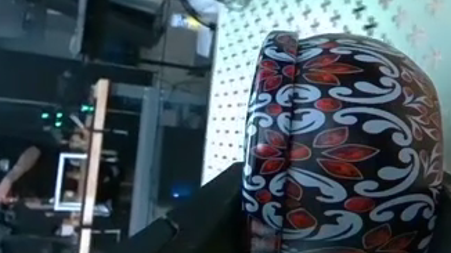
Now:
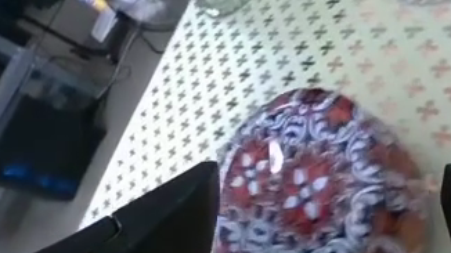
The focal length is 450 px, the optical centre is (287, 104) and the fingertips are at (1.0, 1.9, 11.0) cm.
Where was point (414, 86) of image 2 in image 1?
[400, 13]
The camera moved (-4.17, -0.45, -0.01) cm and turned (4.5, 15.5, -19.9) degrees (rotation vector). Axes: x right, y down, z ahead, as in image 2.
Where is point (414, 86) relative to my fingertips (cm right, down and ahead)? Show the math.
Same point in image 1: (400, 13)
Lens distortion: small
Corrected for the turn = (400, 13) rotated by (-4.5, -15.5, 19.9) degrees = (295, 73)
Shift in x = 295 - 414 = -119 px
Pixels from centre = 295 - 287 = 8 px
Depth = (focal length * move right - pixels from centre * move ahead) / shift = (450 * (-4.17) - 8 * (-0.01)) / (-119) = (-1876.5 - (-0.08)) / (-119) = -1876.42 / (-119) = 15.8 cm
Right of the camera = (x - centre x) * depth / focal length = (414 - 287) * 15.8 / 450 = 4.5 cm
Down from the camera = (y - centre y) * depth / focal length = (86 - 104) * 15.8 / 450 = -0.6 cm
From the fingertips = (right, down, depth) - fingertips = (4.5, -0.6, 15.8) - (1.0, 1.9, 11.0) = (3.5, -2.5, 4.8) cm
Would closing now pinch that exact spot? no
